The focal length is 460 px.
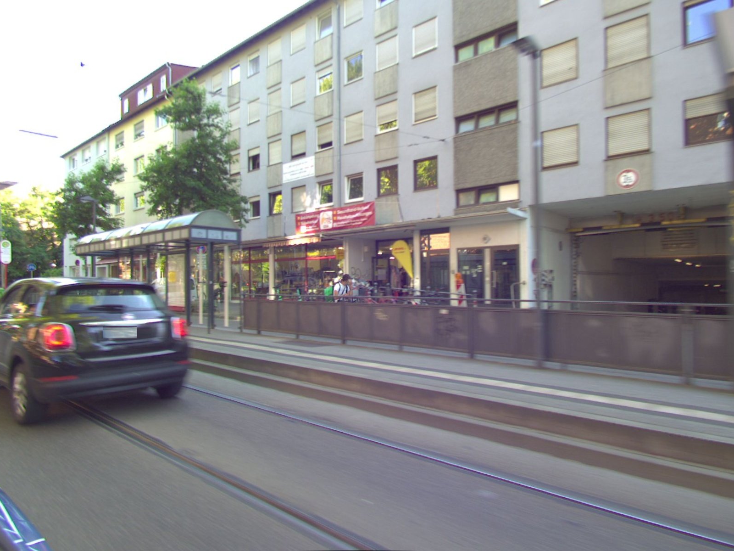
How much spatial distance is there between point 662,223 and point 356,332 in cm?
1384

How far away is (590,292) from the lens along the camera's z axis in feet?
70.6

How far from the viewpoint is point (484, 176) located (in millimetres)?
16977

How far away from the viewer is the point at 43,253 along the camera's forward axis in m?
63.8

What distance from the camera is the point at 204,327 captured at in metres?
5.10

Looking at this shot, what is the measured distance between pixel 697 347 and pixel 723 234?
21.0 meters

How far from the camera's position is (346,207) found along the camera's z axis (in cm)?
2168

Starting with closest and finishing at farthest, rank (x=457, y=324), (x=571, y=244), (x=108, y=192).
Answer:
(x=457, y=324) → (x=571, y=244) → (x=108, y=192)

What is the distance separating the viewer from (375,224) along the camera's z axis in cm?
1879

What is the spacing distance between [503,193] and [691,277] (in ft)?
81.9

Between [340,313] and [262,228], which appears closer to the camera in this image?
[340,313]

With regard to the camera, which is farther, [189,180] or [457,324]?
[189,180]

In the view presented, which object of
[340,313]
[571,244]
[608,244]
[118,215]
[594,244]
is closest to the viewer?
[340,313]

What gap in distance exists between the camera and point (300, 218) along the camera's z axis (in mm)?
21757

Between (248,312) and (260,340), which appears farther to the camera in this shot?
(248,312)

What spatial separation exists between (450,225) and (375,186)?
4707 millimetres

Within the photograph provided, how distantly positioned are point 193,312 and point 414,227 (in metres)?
13.2

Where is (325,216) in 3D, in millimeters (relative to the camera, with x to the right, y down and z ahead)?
(-1859, -2556, 20584)

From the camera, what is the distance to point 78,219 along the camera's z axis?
32290 millimetres

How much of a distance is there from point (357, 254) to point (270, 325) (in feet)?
38.7

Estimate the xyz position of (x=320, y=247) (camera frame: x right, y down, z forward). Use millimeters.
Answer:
(-2599, -1532, 25434)

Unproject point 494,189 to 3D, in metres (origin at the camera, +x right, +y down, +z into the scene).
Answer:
(4.74, -3.08, 17.04)

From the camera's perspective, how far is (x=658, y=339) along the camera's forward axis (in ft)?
18.7
